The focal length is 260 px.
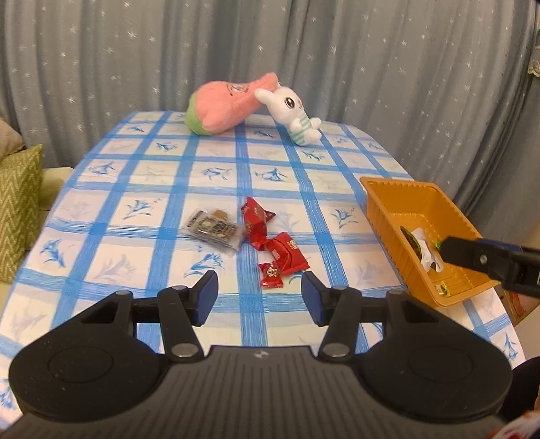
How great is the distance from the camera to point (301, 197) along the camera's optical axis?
1.564ft

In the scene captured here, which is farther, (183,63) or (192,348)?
(183,63)

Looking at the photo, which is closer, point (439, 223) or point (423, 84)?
point (439, 223)

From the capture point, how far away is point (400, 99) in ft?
2.753

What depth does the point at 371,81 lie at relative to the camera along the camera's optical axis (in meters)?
0.815

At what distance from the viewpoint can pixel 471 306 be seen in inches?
12.62

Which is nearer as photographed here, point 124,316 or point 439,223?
point 124,316

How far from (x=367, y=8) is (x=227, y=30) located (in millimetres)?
499

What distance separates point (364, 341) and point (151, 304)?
270 millimetres

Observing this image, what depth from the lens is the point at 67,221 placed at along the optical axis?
13.01 inches

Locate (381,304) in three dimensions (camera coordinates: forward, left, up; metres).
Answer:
(0.090, -0.043, -0.033)

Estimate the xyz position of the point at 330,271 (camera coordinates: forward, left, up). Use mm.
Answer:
(354, -85, -73)

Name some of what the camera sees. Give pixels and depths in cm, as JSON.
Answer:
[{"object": "blue-checked tablecloth", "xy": [157, 188], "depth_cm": 43.1}, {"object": "smallest red snack", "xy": [270, 274], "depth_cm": 31.7}, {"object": "pink plush", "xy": [223, 107], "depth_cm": 55.0}, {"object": "orange tray", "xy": [425, 216], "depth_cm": 49.3}, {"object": "white bunny plush", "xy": [292, 110], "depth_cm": 57.1}, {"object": "grey starred curtain", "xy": [302, 46], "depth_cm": 70.4}]

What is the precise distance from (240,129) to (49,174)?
29.58 inches

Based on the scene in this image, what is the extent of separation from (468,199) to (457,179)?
28.3cm

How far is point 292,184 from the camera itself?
1.633 feet

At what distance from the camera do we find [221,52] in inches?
28.85

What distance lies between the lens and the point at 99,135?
0.784 meters
